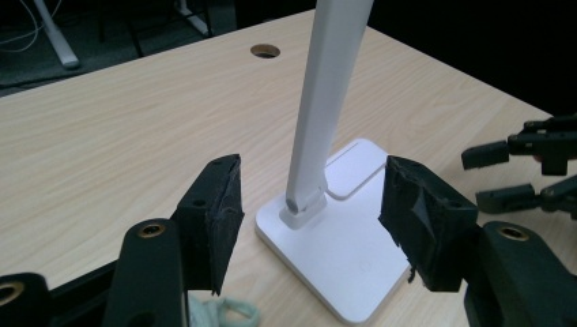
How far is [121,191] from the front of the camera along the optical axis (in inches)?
11.02

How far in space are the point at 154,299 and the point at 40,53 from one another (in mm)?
1949

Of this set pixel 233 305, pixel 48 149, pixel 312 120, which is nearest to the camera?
pixel 312 120

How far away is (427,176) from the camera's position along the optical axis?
0.290ft

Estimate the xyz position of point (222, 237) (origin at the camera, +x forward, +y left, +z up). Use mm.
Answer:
(80, 18, -20)

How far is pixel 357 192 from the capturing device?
28.9 cm

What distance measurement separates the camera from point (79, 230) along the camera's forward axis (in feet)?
0.819

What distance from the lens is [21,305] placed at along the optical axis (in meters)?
0.050

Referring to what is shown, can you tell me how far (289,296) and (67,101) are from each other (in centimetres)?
34.6

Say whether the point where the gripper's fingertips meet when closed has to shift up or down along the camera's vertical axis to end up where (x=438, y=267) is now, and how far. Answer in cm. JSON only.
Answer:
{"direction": "down", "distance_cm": 1.9}

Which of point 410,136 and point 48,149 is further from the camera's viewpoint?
point 410,136

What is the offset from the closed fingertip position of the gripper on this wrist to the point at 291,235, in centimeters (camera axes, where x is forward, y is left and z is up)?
(13.7, 0.6, -5.3)

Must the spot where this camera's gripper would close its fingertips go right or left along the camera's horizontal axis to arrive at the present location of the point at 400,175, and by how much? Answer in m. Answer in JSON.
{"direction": "right", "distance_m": 0.026}

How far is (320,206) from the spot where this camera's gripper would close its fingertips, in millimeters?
157

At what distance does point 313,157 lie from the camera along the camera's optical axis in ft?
0.694

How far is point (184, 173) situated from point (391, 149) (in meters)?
0.240

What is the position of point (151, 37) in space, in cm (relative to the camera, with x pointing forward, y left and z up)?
(166.2, 77.1, 71.4)

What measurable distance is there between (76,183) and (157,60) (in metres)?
0.231

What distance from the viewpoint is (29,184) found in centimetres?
27.4

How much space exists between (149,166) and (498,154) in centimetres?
34.8

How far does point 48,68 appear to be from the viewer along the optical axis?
4.576 feet

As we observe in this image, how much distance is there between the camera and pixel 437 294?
245mm

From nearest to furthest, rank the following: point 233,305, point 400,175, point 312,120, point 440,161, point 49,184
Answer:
point 400,175, point 312,120, point 233,305, point 49,184, point 440,161

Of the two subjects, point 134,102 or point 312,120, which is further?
point 134,102

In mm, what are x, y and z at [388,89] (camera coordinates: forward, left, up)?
(447, -152, 113)

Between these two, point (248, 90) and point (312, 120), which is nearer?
point (312, 120)

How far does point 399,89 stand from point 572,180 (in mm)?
261
